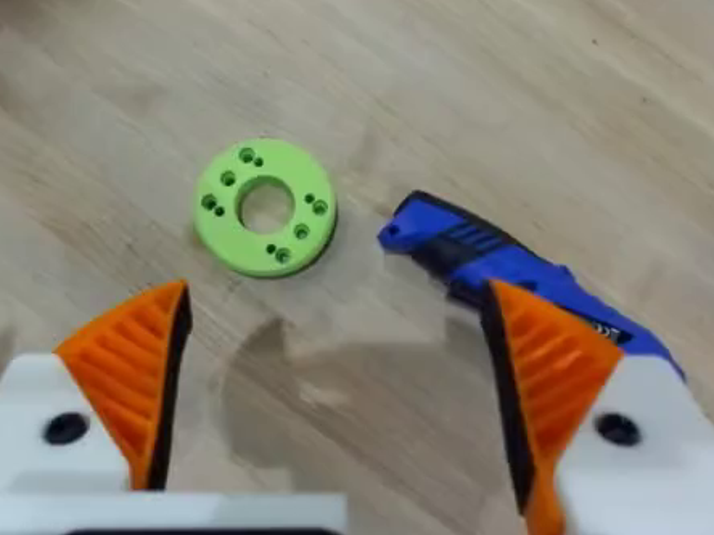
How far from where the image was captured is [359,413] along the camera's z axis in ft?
1.233

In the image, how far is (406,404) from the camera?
379 mm

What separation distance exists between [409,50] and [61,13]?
0.793 feet

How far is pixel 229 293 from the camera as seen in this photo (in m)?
0.379

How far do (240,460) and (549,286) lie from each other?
214 mm

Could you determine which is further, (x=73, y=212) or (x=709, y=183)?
(x=709, y=183)

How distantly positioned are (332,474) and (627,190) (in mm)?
275

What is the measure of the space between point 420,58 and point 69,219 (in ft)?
0.857

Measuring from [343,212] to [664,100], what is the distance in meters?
0.241

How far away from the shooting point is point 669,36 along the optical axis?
0.430 meters

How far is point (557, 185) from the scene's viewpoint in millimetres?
408

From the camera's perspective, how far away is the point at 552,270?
0.349 metres

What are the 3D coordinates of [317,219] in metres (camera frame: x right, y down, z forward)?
(-0.025, -0.030, 0.369)

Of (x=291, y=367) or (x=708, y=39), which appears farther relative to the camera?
(x=708, y=39)

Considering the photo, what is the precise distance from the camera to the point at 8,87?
1.265 ft

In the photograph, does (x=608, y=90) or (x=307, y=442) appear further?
(x=608, y=90)

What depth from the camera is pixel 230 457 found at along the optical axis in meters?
0.365

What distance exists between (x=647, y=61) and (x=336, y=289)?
0.274 metres

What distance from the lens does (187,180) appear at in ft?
1.270

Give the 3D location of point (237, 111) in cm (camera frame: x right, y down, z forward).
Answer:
(-8.2, -10.6, 39.6)

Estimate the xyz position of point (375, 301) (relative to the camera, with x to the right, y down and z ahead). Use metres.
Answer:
(0.012, 0.022, 0.386)
